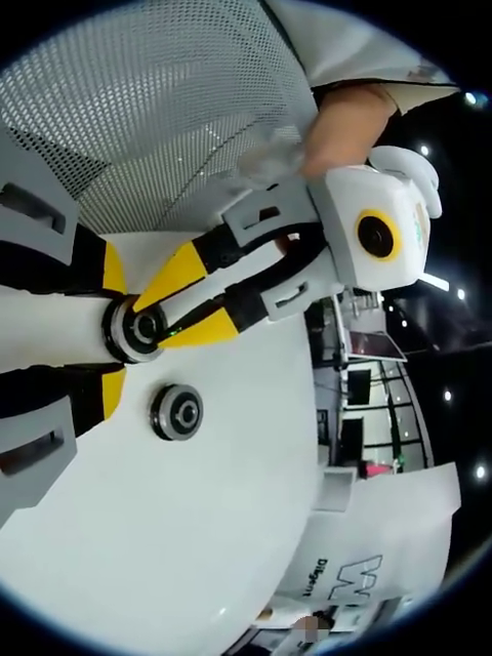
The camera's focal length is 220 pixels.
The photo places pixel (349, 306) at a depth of 310.3 cm.
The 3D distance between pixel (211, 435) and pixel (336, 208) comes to 20.9 cm.
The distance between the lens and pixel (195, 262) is 10.8 cm.
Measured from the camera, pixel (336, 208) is 8.2 cm away.
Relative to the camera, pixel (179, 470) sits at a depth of 15.3 cm.
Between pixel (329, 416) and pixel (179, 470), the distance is 205.6 cm.
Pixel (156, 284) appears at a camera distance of 10.9 cm.
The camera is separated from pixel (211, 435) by 19.6 cm.
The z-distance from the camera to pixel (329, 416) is 181.9 cm.
